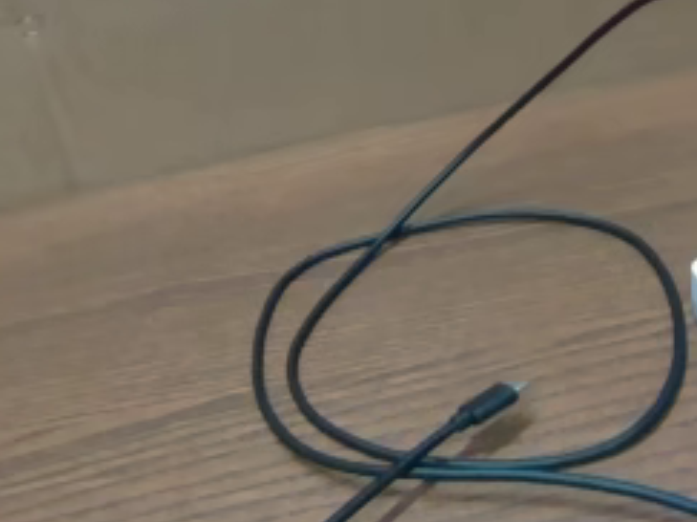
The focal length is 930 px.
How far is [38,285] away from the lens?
0.535 metres

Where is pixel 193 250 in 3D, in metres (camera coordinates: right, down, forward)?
(-0.090, -0.006, 0.533)

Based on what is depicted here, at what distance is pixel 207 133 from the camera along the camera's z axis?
62.8 centimetres

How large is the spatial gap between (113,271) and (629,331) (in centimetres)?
28.5

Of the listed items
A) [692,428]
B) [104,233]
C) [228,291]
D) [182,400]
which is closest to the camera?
[692,428]

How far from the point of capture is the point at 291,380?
16.27 inches

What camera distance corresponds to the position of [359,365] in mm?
417

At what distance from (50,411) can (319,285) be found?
0.473 feet

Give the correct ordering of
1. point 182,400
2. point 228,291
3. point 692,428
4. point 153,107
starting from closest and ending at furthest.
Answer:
point 692,428 → point 182,400 → point 228,291 → point 153,107

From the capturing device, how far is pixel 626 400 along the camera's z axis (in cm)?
36.7

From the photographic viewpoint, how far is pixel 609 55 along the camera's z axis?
2.023ft

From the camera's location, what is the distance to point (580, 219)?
479 mm

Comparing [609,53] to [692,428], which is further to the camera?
[609,53]

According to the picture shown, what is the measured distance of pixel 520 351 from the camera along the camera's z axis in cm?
40.4

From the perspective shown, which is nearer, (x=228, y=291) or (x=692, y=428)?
(x=692, y=428)

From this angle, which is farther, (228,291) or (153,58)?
(153,58)

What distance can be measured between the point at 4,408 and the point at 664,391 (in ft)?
0.955

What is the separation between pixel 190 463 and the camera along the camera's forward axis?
38.2 centimetres

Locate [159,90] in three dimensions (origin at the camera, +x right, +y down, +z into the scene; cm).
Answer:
(-12.7, -11.5, 61.1)

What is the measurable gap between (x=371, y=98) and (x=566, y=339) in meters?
0.272

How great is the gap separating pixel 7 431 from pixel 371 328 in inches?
6.81

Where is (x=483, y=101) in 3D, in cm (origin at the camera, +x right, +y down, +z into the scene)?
(8.9, -10.8, 62.8)

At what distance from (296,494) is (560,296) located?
154 mm
